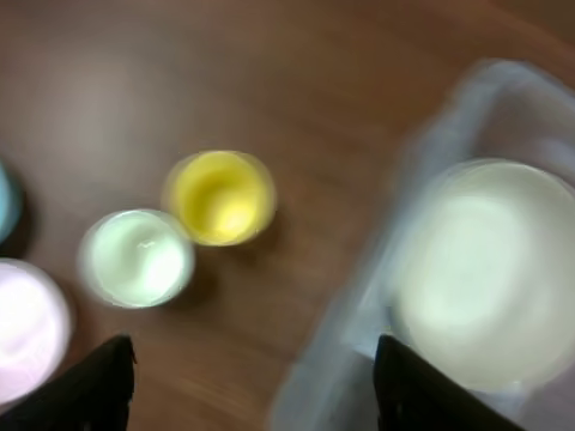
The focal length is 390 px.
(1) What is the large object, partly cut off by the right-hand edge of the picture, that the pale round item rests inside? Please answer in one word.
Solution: Bin
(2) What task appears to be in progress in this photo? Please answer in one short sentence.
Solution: The gripper appears to be sorting or tidying dishware on a table, possibly into a container.
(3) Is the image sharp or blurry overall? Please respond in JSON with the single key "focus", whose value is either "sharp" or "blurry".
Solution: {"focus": "blurry"}
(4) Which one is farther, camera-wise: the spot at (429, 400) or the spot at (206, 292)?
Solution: the spot at (206, 292)
